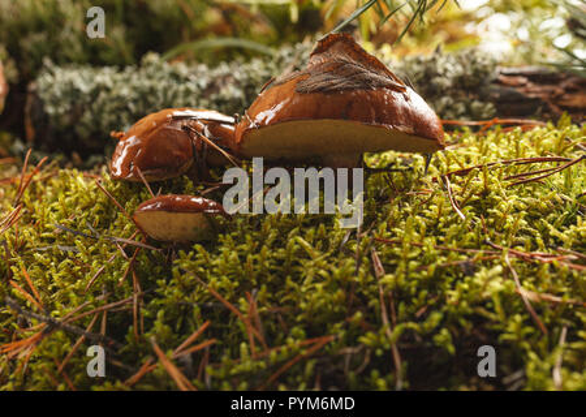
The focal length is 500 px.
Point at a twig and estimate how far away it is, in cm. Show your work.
Pixel: (386, 319)
Edges: (373, 249), (400, 390)
Size in pixels = sqrt((400 - 373)^2 + (390 - 249)^2) = 144 px
Real size: about 4.2 cm
Distance from the camera = focal length * real size / size in pixels = 500 * 4.2 / 144 = 14.6 cm
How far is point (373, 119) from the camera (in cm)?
15.0
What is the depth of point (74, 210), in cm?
20.0
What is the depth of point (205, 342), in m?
0.14
